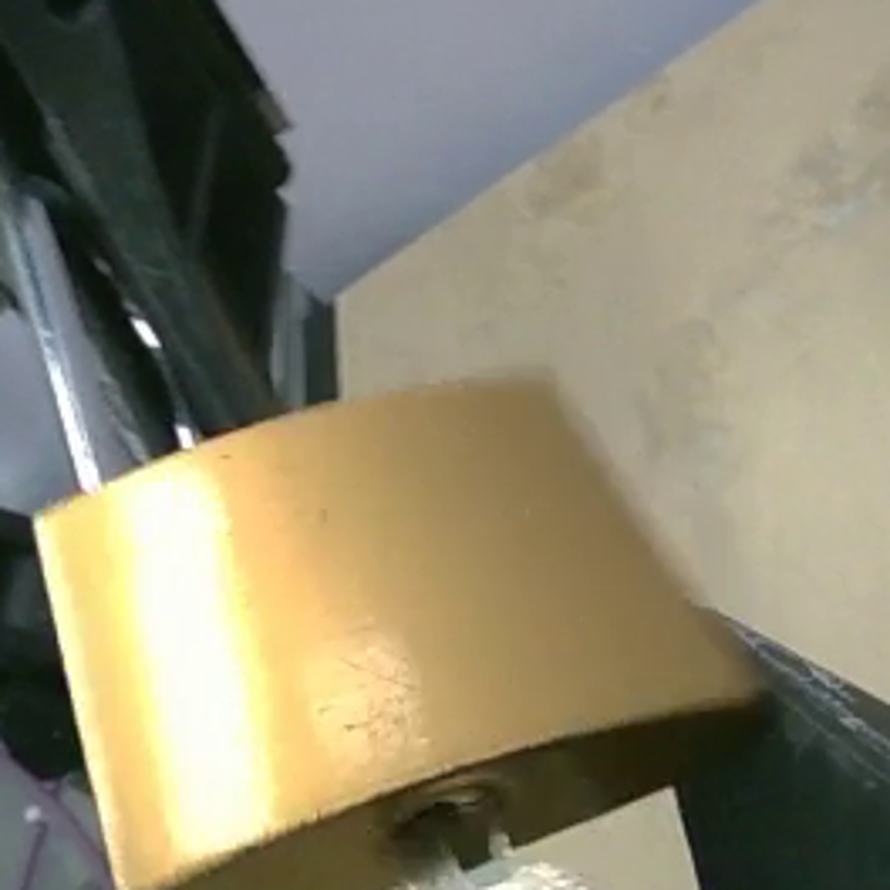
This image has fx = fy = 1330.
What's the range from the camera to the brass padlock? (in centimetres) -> 11.5 centimeters
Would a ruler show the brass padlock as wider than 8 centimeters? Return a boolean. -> false
